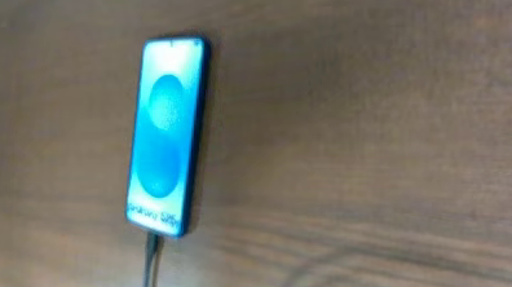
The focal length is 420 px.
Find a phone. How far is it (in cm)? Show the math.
Location: (175, 56)
Edge pixels: (155, 232), (178, 37)
Size in pixels = sqrt((178 - 155)**2 + (232 - 37)**2) = 196 px
Actual size ~ 16.2 cm
Distance from the camera = focal length * actual size / size in pixels = 420 * 16.2 / 196 = 34.7 cm
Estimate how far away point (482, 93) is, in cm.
21.2
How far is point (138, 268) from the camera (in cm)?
38.6
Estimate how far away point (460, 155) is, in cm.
21.8
